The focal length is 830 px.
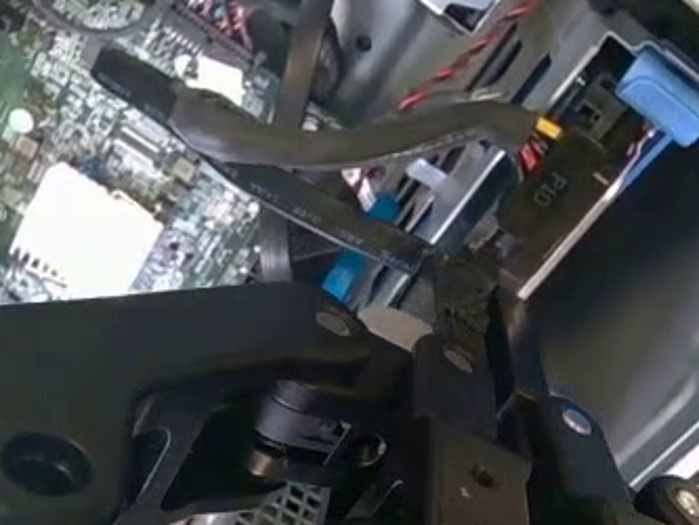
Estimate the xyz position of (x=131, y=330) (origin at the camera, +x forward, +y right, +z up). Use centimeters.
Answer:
(9.2, -2.3, -0.8)

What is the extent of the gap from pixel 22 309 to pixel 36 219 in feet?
0.820

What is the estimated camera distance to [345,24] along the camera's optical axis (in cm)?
29.3

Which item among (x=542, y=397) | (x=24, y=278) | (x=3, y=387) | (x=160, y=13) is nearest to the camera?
(x=3, y=387)

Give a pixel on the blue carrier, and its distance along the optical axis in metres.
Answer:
[672, 95], 0.143 metres

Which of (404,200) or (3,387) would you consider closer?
(3,387)

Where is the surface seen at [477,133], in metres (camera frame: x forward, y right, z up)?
(0.152, 0.023, 0.023)

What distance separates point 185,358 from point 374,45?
0.731 ft

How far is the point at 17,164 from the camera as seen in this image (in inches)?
12.69

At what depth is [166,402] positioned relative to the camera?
9.0 centimetres

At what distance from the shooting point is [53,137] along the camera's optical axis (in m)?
0.316

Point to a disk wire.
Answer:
[294, 143]

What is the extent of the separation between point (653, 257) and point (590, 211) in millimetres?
90

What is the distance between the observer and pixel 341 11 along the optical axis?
292 mm

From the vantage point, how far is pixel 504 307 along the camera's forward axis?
0.144m

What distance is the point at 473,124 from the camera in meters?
0.151

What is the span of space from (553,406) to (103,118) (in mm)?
234

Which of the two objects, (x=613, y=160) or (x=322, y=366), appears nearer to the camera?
(x=322, y=366)

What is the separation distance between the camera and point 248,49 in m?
0.287
